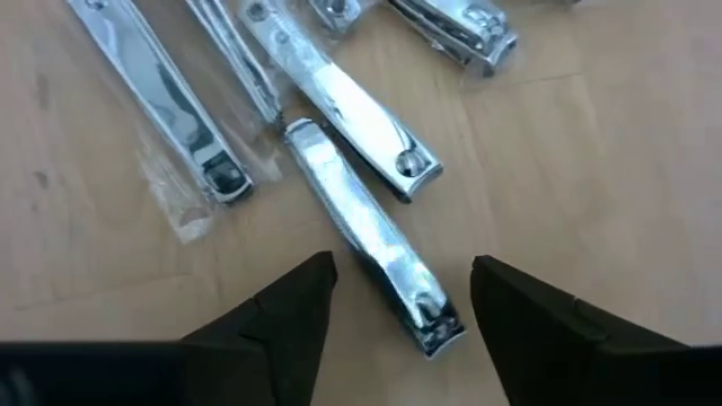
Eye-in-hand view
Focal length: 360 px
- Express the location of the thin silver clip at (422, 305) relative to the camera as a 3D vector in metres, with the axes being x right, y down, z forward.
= 0.016, 0.027, 0.097
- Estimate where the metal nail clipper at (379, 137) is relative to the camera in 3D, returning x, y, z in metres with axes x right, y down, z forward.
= 0.005, -0.018, 0.098
